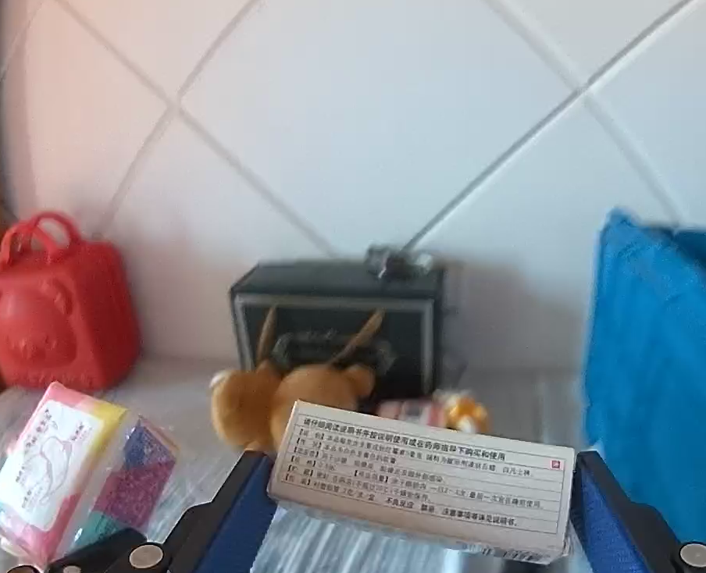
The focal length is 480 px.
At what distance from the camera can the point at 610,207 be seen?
59.8 centimetres

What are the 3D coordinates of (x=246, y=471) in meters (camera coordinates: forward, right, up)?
(0.101, -0.025, -0.041)

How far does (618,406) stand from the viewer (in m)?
0.334

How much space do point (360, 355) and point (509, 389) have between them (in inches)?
8.91

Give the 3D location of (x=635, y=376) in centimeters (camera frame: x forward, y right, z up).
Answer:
(30.3, 20.4, -6.4)

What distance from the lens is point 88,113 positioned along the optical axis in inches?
27.09

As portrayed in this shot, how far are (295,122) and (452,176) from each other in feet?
0.752

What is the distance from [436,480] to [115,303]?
2.388ft

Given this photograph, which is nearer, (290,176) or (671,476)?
(671,476)

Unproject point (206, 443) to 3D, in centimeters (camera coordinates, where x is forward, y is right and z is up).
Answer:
(58.9, -19.7, -19.9)

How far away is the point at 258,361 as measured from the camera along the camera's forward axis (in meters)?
0.635

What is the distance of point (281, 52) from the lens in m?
0.610

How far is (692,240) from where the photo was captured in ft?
1.325

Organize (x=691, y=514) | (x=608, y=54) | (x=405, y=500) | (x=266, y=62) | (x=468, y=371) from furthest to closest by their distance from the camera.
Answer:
1. (x=468, y=371)
2. (x=266, y=62)
3. (x=608, y=54)
4. (x=691, y=514)
5. (x=405, y=500)

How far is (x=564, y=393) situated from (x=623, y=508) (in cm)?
60.6

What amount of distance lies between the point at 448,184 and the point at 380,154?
0.330ft

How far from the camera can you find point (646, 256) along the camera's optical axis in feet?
1.028

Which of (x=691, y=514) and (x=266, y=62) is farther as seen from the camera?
(x=266, y=62)

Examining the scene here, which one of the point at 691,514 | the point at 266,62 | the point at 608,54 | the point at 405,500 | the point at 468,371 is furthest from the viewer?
the point at 468,371

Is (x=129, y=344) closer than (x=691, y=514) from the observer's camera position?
No

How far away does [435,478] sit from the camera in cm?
10.0

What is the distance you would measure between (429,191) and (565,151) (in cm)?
19.5

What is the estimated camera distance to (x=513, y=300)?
0.673m
